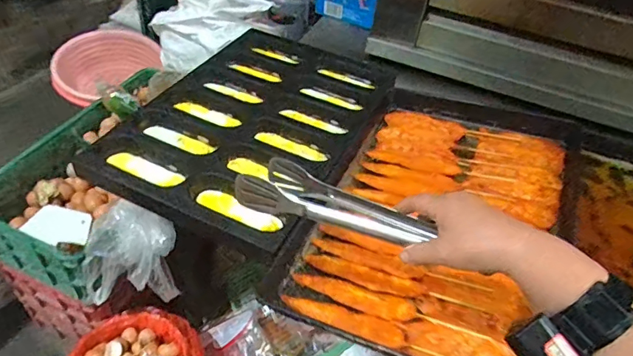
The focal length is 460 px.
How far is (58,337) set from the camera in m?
1.307

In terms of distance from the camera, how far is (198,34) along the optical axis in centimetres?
130.3

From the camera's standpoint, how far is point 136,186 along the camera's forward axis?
784 millimetres

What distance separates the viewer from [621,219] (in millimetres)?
912

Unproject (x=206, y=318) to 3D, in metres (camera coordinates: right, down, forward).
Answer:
(-0.338, 0.431, 1.416)

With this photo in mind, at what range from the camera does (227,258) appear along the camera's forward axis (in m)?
1.421

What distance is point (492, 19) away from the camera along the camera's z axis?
3.738 feet

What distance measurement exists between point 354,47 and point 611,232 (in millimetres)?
769

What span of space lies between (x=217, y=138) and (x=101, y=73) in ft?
3.138

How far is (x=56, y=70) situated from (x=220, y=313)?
96.8cm

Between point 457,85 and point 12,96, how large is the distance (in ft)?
6.545

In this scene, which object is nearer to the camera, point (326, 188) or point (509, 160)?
point (326, 188)

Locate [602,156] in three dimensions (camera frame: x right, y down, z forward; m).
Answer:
(0.635, -0.048, 1.023)

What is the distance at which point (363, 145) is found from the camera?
95.5 centimetres

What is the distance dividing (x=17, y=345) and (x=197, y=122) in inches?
35.24

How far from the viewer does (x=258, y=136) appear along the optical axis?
0.927 metres

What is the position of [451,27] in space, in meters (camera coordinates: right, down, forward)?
(0.344, -0.384, 1.179)

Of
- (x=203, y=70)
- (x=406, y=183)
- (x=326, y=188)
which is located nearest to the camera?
(x=326, y=188)

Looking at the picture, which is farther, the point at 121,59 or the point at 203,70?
the point at 121,59

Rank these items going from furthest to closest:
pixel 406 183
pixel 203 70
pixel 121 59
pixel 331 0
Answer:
1. pixel 121 59
2. pixel 331 0
3. pixel 203 70
4. pixel 406 183

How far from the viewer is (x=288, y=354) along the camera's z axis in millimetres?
1340

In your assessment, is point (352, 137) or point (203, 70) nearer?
point (352, 137)

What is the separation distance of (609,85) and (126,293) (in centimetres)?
130.2
